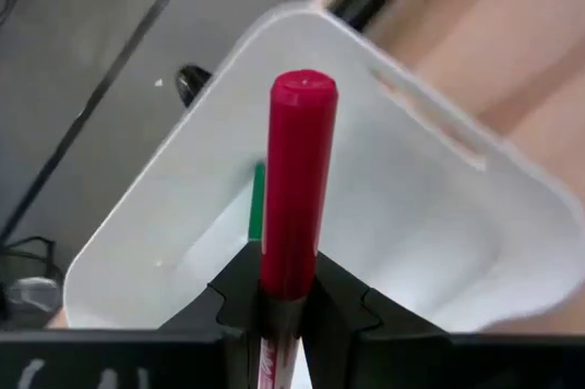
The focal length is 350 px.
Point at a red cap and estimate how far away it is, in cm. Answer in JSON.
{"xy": [284, 286], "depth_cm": 7.4}
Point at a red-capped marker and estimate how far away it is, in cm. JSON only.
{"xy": [300, 163], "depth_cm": 5.5}
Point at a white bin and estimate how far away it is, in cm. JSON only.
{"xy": [174, 230], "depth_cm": 21.6}
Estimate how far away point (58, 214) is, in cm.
175.0
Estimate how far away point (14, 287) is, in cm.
146.4
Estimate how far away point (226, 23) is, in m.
1.341
